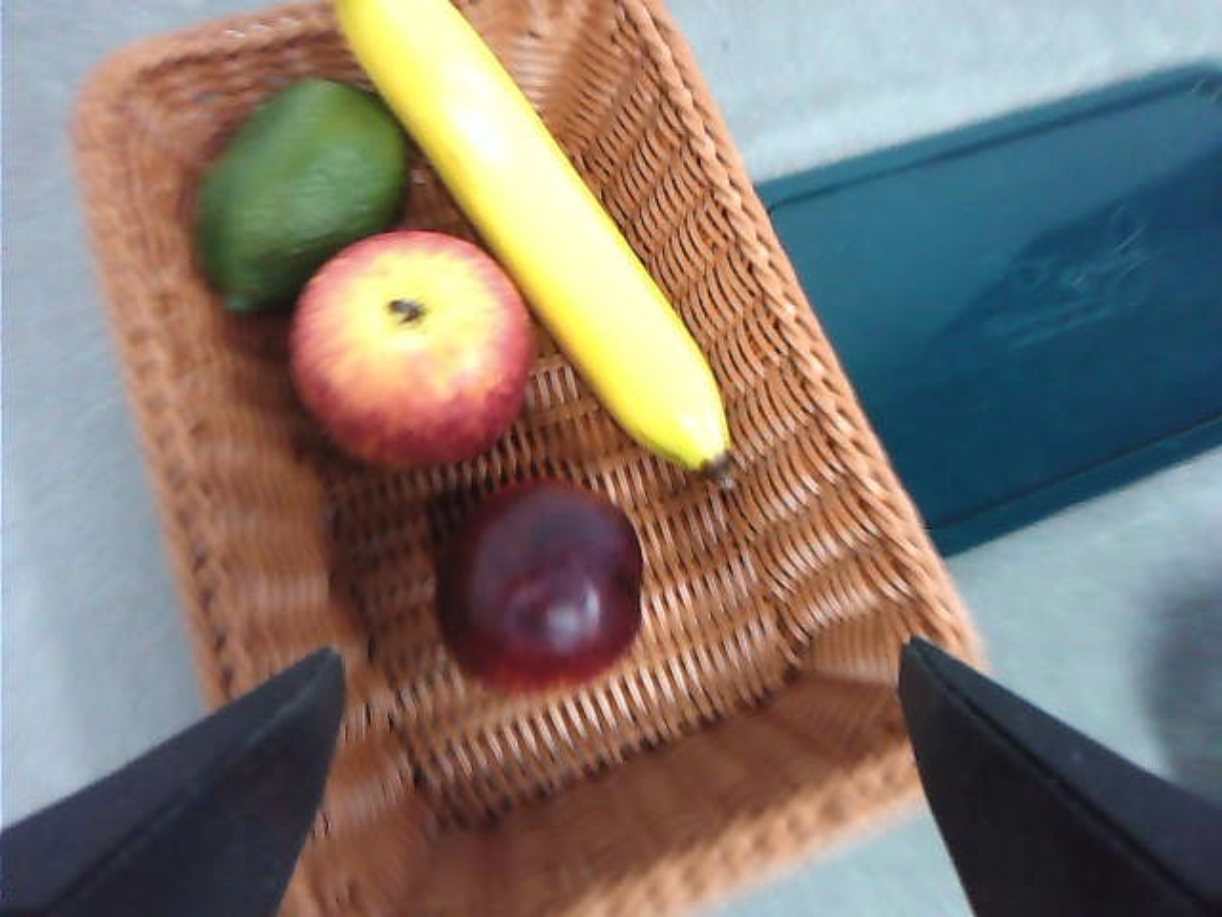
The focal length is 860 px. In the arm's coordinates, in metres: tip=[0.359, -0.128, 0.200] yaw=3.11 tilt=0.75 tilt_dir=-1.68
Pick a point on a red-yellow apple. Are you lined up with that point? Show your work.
Red-yellow apple: at (409, 344)
Spot straight below the gripper: (593, 747)
Error right in the image ~ -0.054 m
Error up in the image ~ 0.101 m
Image right, in the arm's axes = (cos(yaw), sin(yaw)) = (cos(3.11), sin(3.11)) = (-1.000, 0.032)
Image up, in the arm's axes = (-sin(yaw), cos(yaw)) = (-0.032, -1.000)
Move = error right * image right + error up * image up = -0.054 * (-1.000, 0.032) + 0.101 * (-0.032, -1.000) = (0.051, -0.103) m
New position = tip + move = (0.359, -0.128) + (0.051, -0.103) = (0.410, -0.231) m
Distance to move = sqrt(0.051**2 + (-0.103)**2) = 0.115 m
Lined up (within 0.02 m)? 0.115 >= 0.02, so no
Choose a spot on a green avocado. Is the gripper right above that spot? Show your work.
Green avocado: at (300, 184)
Spot straight below the gripper: (593, 747)
Error right in the image ~ -0.093 m
Error up in the image ~ 0.161 m
Image right, in the arm's axes = (cos(yaw), sin(yaw)) = (cos(3.11), sin(3.11)) = (-1.000, 0.032)
Image up, in the arm's axes = (-sin(yaw), cos(yaw)) = (-0.032, -1.000)
Move = error right * image right + error up * image up = -0.093 * (-1.000, 0.032) + 0.161 * (-0.032, -1.000) = (0.088, -0.164) m
New position = tip + move = (0.359, -0.128) + (0.088, -0.164) = (0.447, -0.292) m
Distance to move = sqrt(0.088**2 + (-0.164)**2) = 0.186 m
Lined up (within 0.02 m)? 0.186 >= 0.02, so no
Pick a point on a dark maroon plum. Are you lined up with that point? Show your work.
Dark maroon plum: at (545, 585)
Spot straight below the gripper: (593, 747)
Error right in the image ~ -0.015 m
Error up in the image ~ 0.037 m
Image right, in the arm's axes = (cos(yaw), sin(yaw)) = (cos(3.11), sin(3.11)) = (-1.000, 0.032)
Image up, in the arm's axes = (-sin(yaw), cos(yaw)) = (-0.032, -1.000)
Move = error right * image right + error up * image up = -0.015 * (-1.000, 0.032) + 0.037 * (-0.032, -1.000) = (0.014, -0.037) m
New position = tip + move = (0.359, -0.128) + (0.014, -0.037) = (0.373, -0.165) m
Distance to move = sqrt(0.014**2 + (-0.037)**2) = 0.040 m
Lined up (within 0.02 m)? 0.040 >= 0.02, so no
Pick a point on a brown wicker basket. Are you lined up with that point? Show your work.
Brown wicker basket: at (800, 631)
Spot straight below the gripper: (593, 747)
Error right in the image ~ 0.069 m
Error up in the image ~ 0.037 m
Image right, in the arm's axes = (cos(yaw), sin(yaw)) = (cos(3.11), sin(3.11)) = (-1.000, 0.032)
Image up, in the arm's axes = (-sin(yaw), cos(yaw)) = (-0.032, -1.000)
Move = error right * image right + error up * image up = 0.069 * (-1.000, 0.032) + 0.037 * (-0.032, -1.000) = (-0.070, -0.035) m
New position = tip + move = (0.359, -0.128) + (-0.070, -0.035) = (0.289, -0.163) m
Distance to move = sqrt((-0.070)**2 + (-0.035)**2) = 0.078 m
Lined up (within 0.02 m)? 0.078 >= 0.02, so no
